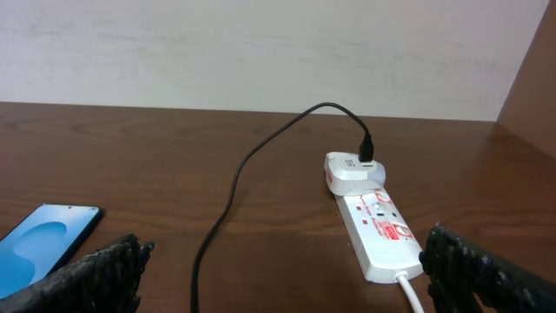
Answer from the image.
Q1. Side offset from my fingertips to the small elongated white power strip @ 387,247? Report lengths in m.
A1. 0.111 right

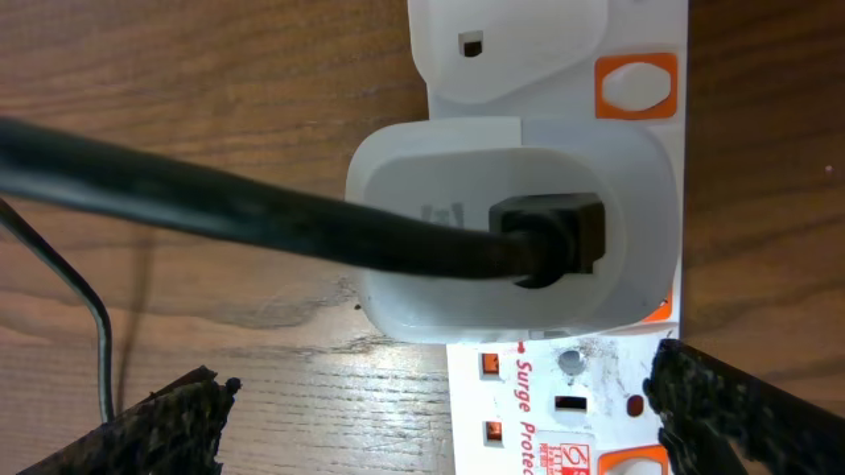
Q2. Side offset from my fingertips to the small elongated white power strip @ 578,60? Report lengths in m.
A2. 0.038 right

